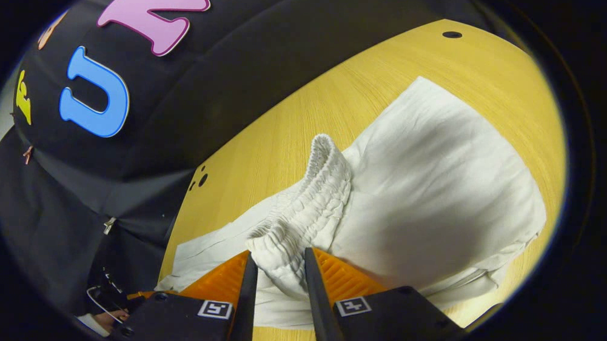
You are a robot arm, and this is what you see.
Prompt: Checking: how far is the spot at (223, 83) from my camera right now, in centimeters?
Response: 36.0 centimeters

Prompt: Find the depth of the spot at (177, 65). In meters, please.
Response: 0.285 meters

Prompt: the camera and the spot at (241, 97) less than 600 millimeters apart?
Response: Yes

